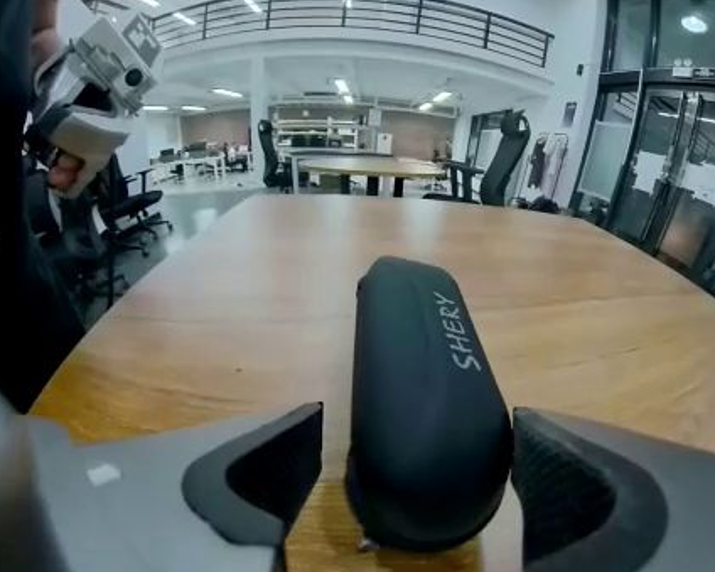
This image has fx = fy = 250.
farther from camera (the spot at pixel (499, 171) vs the case seen at (424, 368)):
the spot at pixel (499, 171)
the spot at pixel (538, 414) vs the spot at pixel (193, 326) nearer:
the spot at pixel (538, 414)
measured depth of the spot at pixel (572, 301):
229 millimetres
far object the spot at pixel (614, 363) vs the spot at pixel (574, 186):
the spot at pixel (574, 186)
the spot at pixel (447, 471) camera range:
74 millimetres
the spot at pixel (614, 363) to the case seen at (424, 368) dist:
198 millimetres
